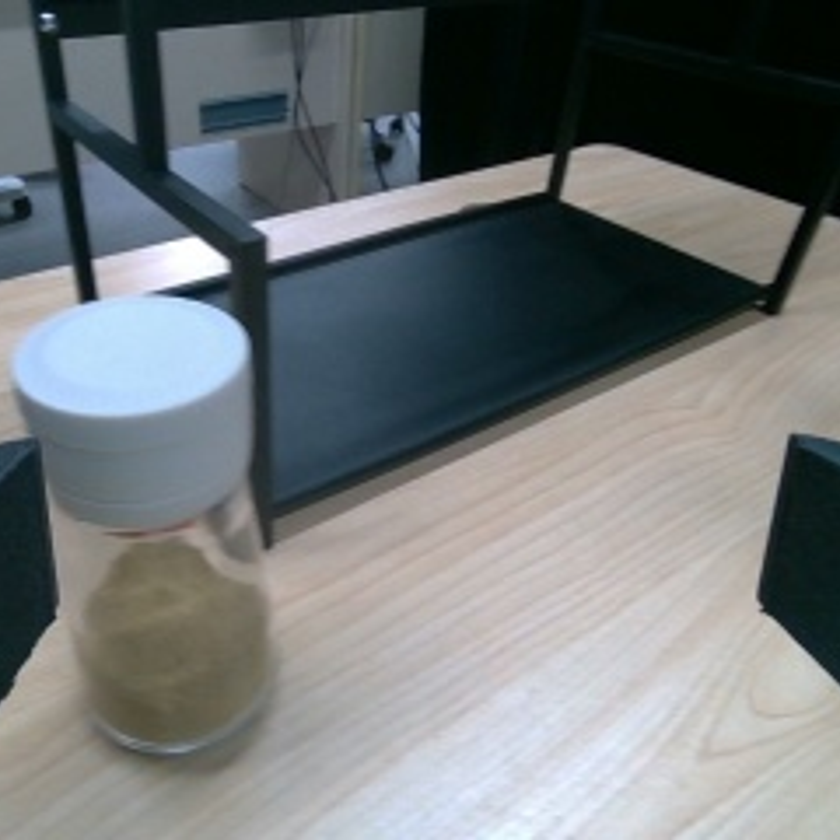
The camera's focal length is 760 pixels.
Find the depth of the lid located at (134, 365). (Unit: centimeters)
around 18.5 cm
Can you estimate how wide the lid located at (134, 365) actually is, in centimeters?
around 5.4 cm
